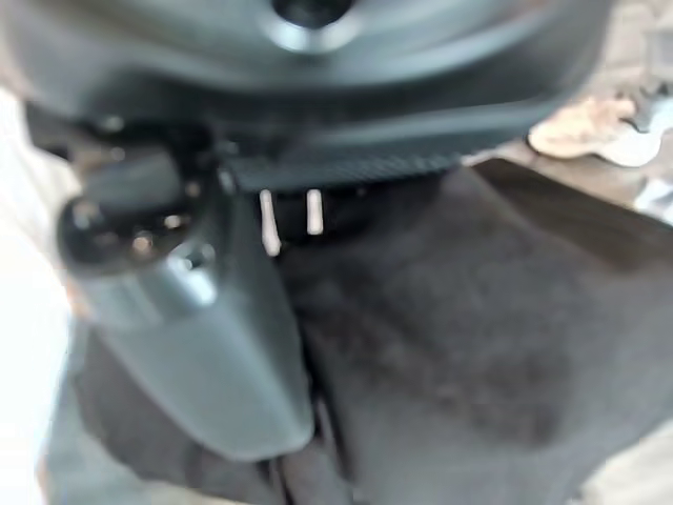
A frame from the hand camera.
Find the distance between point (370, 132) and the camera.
70 millimeters from the camera.

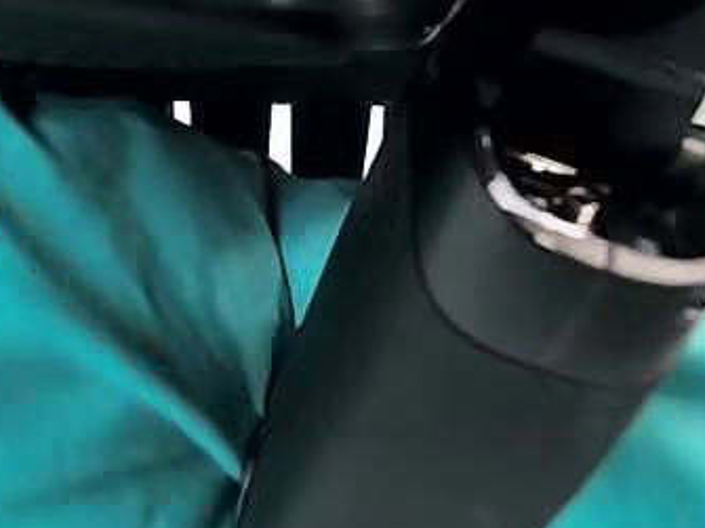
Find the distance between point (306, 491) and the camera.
71 millimeters from the camera.

